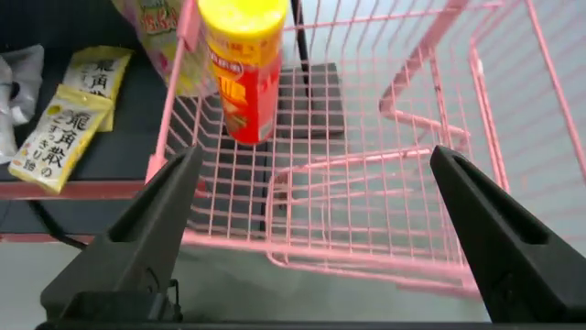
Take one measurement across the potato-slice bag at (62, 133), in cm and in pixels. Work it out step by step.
True size ≈ 18.4 cm
Edges: (32, 181), (88, 93)
Apparent size = √((88 - 32)² + (181 - 93)²) = 104 px
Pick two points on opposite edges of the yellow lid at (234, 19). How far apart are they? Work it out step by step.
True size ≈ 5.9 cm
Edges: (203, 19), (284, 19)
Apparent size = 284 - 203 = 81 px
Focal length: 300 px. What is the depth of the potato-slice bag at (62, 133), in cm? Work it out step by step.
Distance = focal length × true size / apparent size = 300 × 18.4 / 104 = 53.1 cm
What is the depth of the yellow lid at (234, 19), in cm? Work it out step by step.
Distance = focal length × true size / apparent size = 300 × 5.9 / 81 = 21.9 cm
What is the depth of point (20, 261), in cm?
101.7
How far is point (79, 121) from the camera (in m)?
0.554
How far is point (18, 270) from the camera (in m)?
1.010
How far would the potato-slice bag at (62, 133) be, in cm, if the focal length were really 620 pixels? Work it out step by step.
Distance = focal length × true size / apparent size = 620 × 18.4 / 104 = 109.7 cm
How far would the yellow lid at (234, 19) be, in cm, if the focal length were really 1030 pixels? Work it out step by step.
Distance = focal length × true size / apparent size = 1030 × 5.9 / 81 = 75.0 cm
